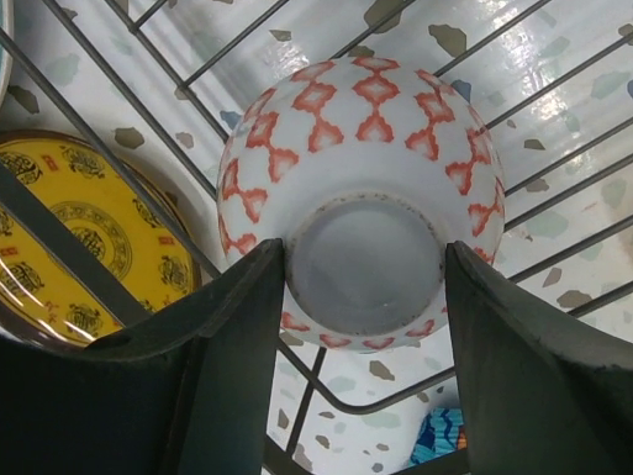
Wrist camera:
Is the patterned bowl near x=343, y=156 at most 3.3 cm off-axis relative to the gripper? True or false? true
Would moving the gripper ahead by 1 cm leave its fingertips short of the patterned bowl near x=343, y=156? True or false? true
